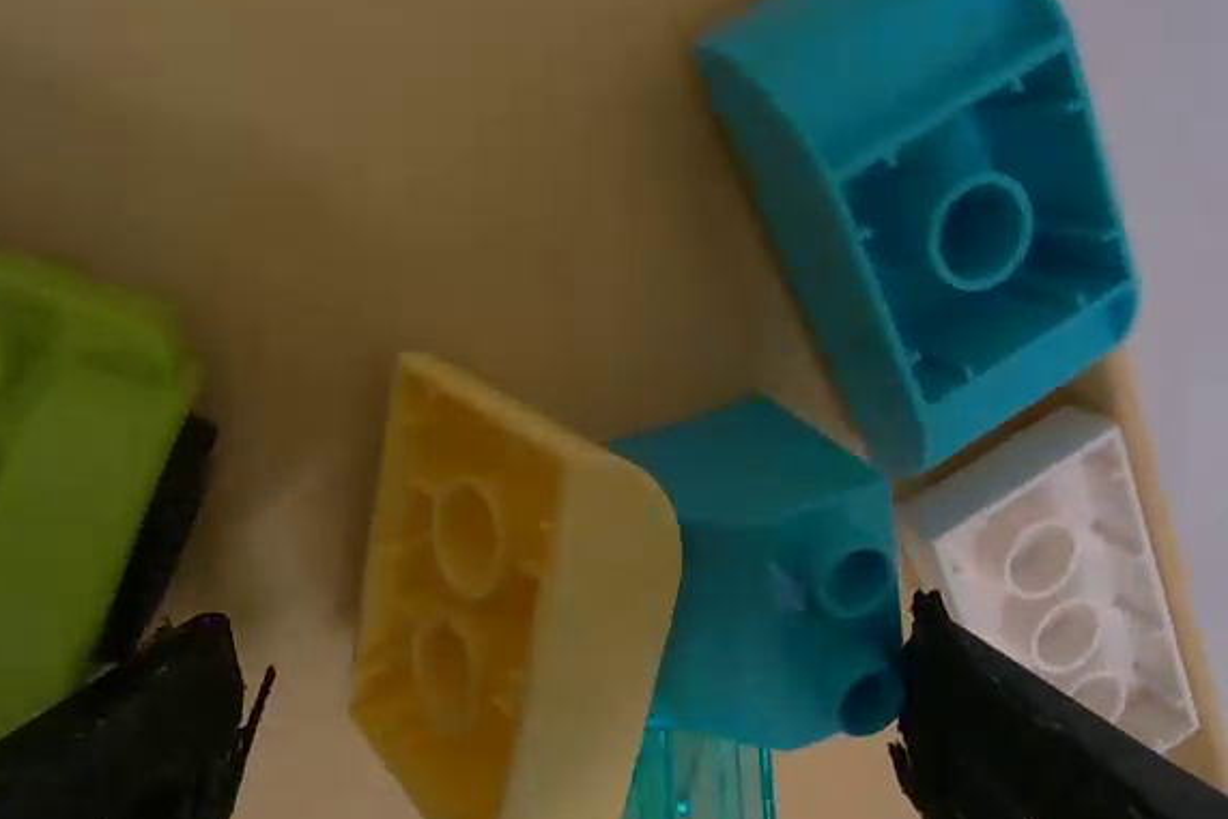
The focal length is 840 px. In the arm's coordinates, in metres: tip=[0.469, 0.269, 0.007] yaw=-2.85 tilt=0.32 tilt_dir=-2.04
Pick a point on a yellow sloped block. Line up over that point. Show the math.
Yellow sloped block: pixel (519, 630)
Spot straight below the gripper: (562, 665)
Gap right in the image ~ -0.007 m
Gap up in the image ~ 0.011 m
Image right, in the arm's axes = (cos(yaw), sin(yaw)) = (cos(-2.85), sin(-2.85)) = (-0.958, -0.287)
Image up, in the arm's axes = (-sin(yaw), cos(yaw)) = (0.287, -0.958)
Move = gap right * image right + gap up * image up = -0.007 * (-0.958, -0.287) + 0.011 * (0.287, -0.958) = (0.010, -0.009) m
Goal = tip + move = (0.469, 0.269) + (0.010, -0.009) = (0.479, 0.260) m
Length of the move = sqrt(0.010**2 + (-0.009)**2) = 0.013 m
Already lined up (within 0.02 m)? 0.013 < 0.02, so yes
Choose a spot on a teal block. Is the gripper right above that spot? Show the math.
Teal block: pixel (777, 577)
Spot straight below the gripper: (562, 665)
Gap right in the image ~ 0.021 m
Gap up in the image ~ 0.012 m
Image right, in the arm's axes = (cos(yaw), sin(yaw)) = (cos(-2.85), sin(-2.85)) = (-0.958, -0.287)
Image up, in the arm's axes = (-sin(yaw), cos(yaw)) = (0.287, -0.958)
Move = gap right * image right + gap up * image up = 0.021 * (-0.958, -0.287) + 0.012 * (0.287, -0.958) = (-0.017, -0.018) m
Goal = tip + move = (0.469, 0.269) + (-0.017, -0.018) = (0.452, 0.251) m
Length of the move = sqrt((-0.017)**2 + (-0.018)**2) = 0.025 m
Lined up (within 0.02 m)? 0.025 >= 0.02, so no
